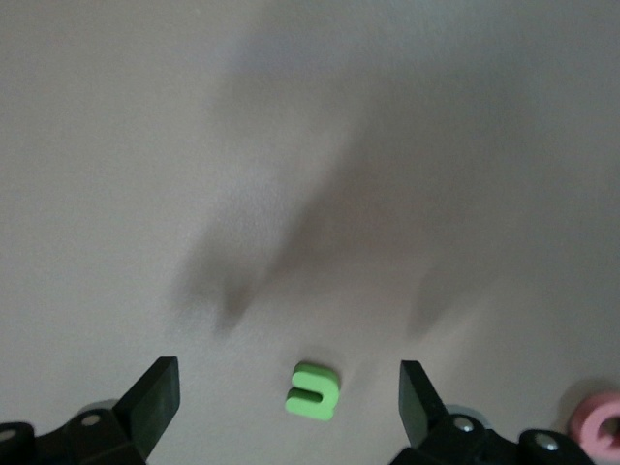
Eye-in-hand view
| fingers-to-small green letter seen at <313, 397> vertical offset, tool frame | down 0.7 inches |
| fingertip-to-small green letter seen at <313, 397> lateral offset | right 0.4 inches |
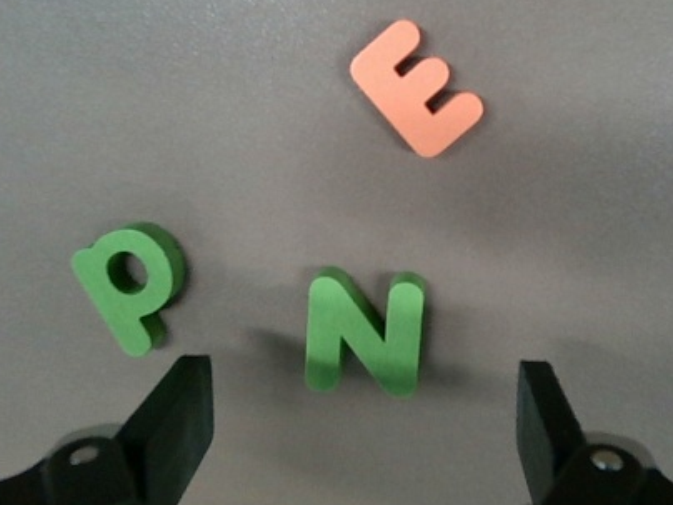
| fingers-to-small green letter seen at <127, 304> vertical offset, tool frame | up 0.9 inches |
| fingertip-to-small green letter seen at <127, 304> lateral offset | left 2.5 inches |
